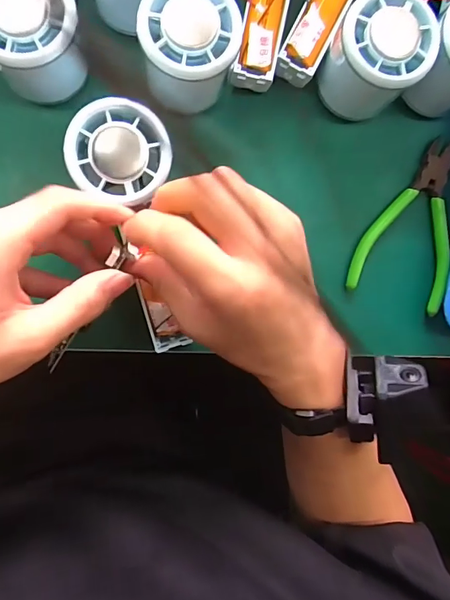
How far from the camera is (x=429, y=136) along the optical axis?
31.3 centimetres

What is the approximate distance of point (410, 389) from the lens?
0.245 meters

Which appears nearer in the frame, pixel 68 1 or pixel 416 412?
pixel 68 1

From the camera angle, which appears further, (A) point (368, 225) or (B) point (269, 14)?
(A) point (368, 225)

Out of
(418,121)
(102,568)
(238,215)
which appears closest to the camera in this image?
(238,215)

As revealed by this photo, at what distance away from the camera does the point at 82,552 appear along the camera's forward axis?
0.285 m

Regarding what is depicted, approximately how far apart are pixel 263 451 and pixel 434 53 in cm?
32.2

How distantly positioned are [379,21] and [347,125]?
0.073 meters

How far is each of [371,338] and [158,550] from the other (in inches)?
8.47

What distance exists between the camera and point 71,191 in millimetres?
218

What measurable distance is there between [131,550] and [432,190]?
1.072 feet

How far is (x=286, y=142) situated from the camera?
30.4 centimetres

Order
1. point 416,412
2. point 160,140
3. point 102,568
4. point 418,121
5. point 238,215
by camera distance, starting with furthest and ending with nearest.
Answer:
point 416,412
point 418,121
point 102,568
point 160,140
point 238,215

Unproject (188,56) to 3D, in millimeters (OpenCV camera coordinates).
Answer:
(-21, -136, 236)

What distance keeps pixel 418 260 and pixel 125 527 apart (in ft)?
0.962

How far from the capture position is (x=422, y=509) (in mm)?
1197

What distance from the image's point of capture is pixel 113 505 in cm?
34.5

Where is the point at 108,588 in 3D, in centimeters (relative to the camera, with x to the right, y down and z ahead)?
(-6.7, 16.5, 25.3)

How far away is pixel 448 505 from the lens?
1135 mm

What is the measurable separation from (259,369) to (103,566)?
15.9 centimetres

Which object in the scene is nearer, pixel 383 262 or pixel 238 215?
pixel 238 215

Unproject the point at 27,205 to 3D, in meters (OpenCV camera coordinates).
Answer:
(-0.096, -0.046, 0.207)

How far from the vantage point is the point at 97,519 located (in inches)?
12.78
